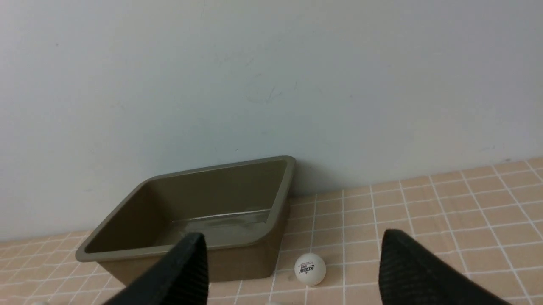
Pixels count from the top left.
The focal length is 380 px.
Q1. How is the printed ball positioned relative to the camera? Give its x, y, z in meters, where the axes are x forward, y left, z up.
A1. (0.481, -0.038, -0.138)

